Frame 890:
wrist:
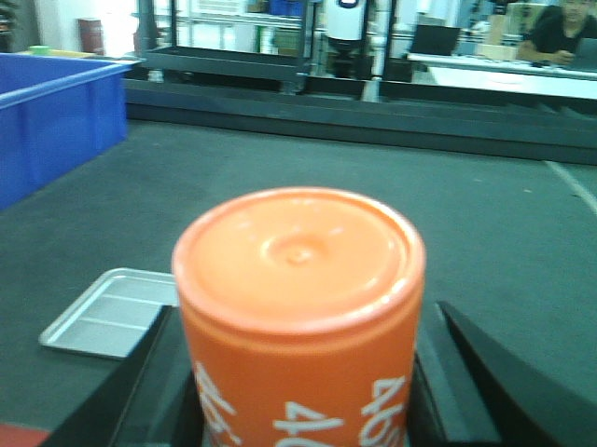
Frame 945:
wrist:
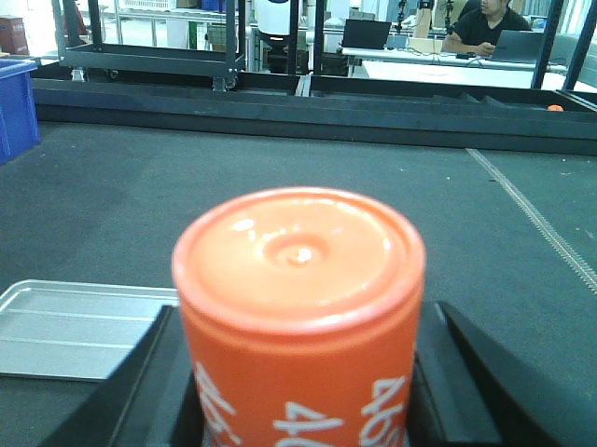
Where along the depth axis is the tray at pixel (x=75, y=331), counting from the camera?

49.0 cm

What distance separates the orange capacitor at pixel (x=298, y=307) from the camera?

7.3 cm

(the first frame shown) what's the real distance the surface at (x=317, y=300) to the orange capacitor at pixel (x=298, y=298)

0.3 cm

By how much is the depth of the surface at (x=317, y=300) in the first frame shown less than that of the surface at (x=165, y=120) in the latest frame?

107.8 cm

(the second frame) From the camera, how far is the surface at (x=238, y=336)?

7.3 cm

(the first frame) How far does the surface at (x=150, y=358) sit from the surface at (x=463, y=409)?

6.3 cm

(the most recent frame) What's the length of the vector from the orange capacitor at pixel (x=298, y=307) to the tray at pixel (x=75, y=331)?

49.2 cm

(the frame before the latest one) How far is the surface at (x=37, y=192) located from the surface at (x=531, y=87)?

216.1 cm

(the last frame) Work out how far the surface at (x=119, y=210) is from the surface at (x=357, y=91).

147.4 cm

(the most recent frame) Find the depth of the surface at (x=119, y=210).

75.4 cm

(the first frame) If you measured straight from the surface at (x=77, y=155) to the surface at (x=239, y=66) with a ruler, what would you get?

99.1 cm

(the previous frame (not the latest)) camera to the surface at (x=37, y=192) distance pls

79.7 cm

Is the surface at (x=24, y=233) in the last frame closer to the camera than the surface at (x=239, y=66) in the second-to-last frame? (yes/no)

yes

